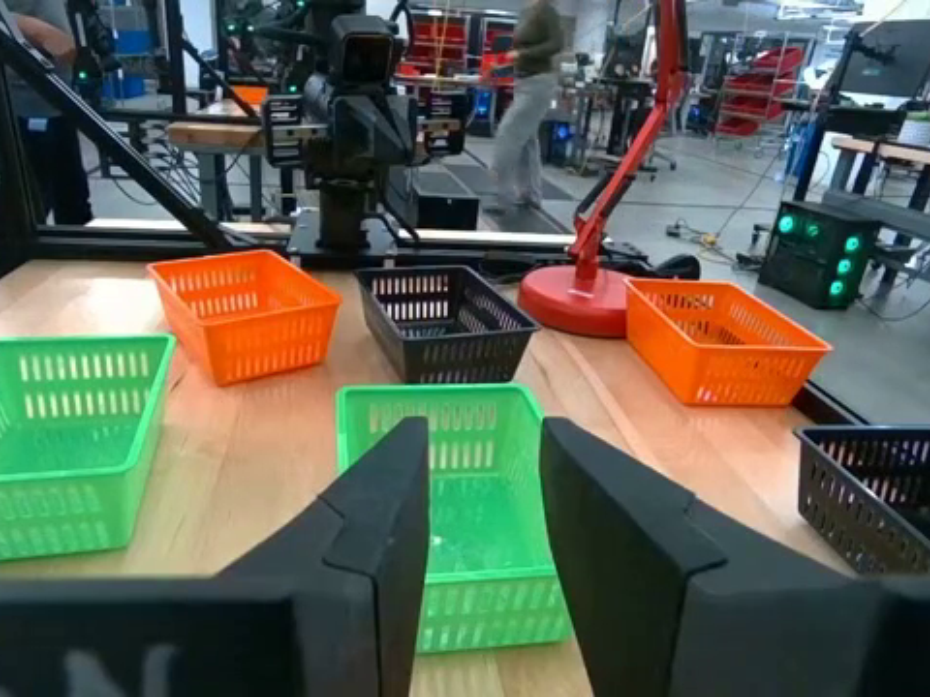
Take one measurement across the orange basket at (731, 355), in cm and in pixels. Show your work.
True size ≈ 15.9 cm
Opposite edges: (628, 340), (830, 347)
Size in pixels = √((830 − 628)² + (347 − 340)²) = 202 px
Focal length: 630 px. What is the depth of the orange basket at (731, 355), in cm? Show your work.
Depth = focal length × true size ÷ size in pixels = 630 × 15.9 ÷ 202 = 49.6 cm
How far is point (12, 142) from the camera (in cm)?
65.7
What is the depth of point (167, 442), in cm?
39.5
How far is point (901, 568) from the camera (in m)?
0.294
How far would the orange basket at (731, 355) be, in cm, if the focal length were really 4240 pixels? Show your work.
Depth = focal length × true size ÷ size in pixels = 4240 × 15.9 ÷ 202 = 333.7 cm
